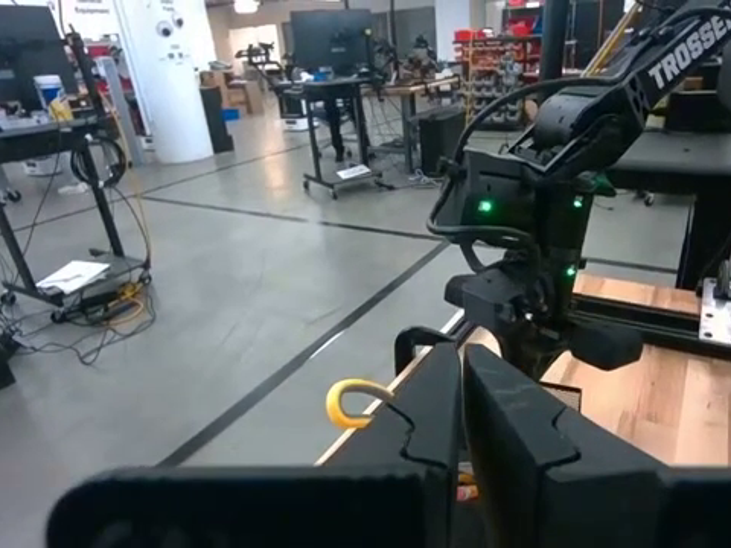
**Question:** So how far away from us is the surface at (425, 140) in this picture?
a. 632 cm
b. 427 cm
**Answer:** b

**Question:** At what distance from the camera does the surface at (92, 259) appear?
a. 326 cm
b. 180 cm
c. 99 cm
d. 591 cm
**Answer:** a

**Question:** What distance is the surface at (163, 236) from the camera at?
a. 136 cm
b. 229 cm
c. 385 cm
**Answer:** c

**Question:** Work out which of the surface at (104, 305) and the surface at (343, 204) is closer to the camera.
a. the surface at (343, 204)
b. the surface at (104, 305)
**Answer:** b

